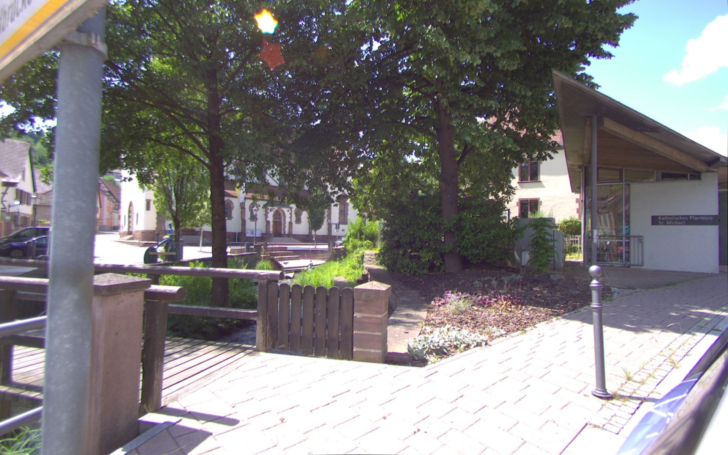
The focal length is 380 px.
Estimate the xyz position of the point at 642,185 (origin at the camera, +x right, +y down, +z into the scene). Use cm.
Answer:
(985, -125, 1309)

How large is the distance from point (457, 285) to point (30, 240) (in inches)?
1011

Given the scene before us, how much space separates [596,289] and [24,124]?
12.3 m

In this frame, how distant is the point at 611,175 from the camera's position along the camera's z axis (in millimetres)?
16062

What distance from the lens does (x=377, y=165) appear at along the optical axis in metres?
14.7

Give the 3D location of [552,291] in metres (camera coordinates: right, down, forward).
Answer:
(3.94, 1.34, 7.67)

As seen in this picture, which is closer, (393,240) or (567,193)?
(393,240)

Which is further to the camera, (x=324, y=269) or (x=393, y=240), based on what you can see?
(x=324, y=269)

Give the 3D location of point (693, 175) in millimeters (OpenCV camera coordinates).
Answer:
(11152, -1522, 12563)

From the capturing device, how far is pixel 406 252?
1325 centimetres

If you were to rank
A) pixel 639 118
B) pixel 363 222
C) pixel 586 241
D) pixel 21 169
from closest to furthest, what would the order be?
pixel 639 118 < pixel 586 241 < pixel 363 222 < pixel 21 169

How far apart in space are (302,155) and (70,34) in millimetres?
11278

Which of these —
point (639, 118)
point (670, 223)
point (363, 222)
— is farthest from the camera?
point (363, 222)

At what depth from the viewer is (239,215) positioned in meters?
55.8

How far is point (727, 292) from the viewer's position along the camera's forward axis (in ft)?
26.3

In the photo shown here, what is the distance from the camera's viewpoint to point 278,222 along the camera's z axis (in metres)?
60.9

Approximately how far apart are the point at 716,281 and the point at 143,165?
1803cm

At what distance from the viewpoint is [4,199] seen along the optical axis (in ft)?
135

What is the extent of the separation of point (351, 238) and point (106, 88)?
18782 millimetres

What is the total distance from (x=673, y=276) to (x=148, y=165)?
60.2 feet

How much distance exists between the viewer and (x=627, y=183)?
13.5 metres

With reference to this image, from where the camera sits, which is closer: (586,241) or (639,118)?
(639,118)

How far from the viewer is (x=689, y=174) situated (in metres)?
13.3
